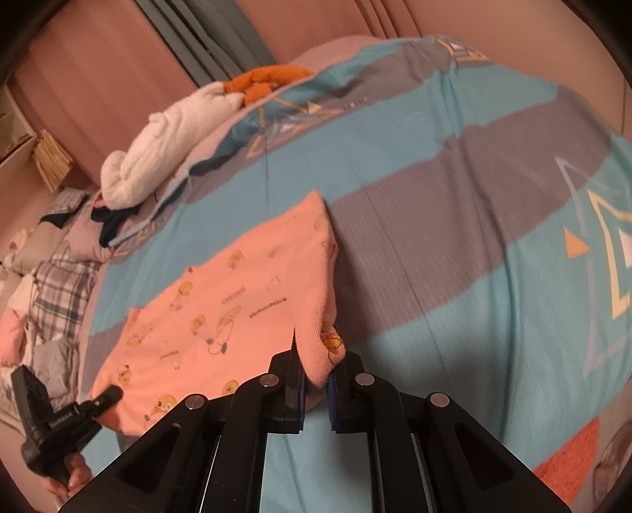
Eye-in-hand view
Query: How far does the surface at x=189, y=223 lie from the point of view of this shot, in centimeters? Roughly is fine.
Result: Its depth is about 45 cm.
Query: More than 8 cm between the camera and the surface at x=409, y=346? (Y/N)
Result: Y.
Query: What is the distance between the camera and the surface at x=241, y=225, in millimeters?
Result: Depth: 343 mm.
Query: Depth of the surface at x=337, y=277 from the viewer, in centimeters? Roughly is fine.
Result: Depth: 22 cm.
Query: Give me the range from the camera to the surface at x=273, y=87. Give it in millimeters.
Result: The depth is 623 mm.
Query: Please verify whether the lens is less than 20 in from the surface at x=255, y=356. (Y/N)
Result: Y.
